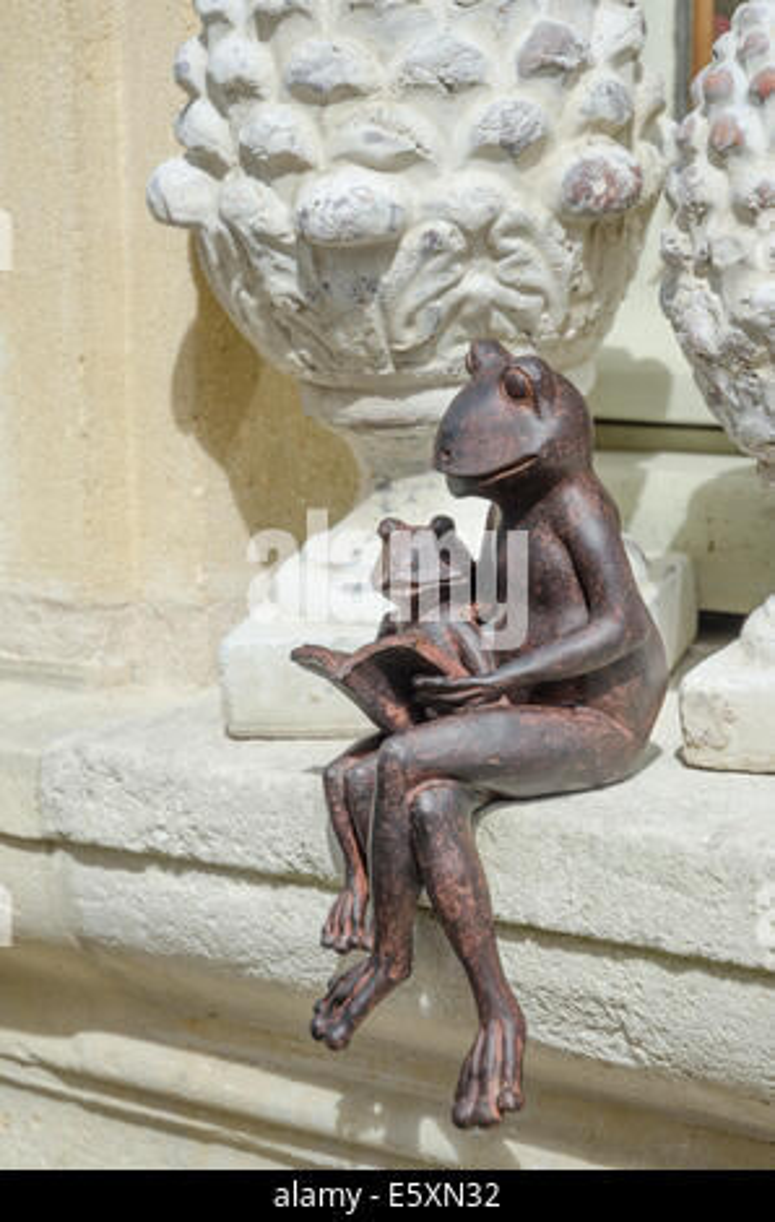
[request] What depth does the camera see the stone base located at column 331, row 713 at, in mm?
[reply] 1412
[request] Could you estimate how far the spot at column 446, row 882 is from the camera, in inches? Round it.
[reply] 48
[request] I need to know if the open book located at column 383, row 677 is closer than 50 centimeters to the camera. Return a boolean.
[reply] false
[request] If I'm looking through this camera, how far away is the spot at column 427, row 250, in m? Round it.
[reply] 1.34
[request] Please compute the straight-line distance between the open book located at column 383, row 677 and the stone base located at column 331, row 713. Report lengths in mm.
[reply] 147
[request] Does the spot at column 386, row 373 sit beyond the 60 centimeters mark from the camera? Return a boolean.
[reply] true
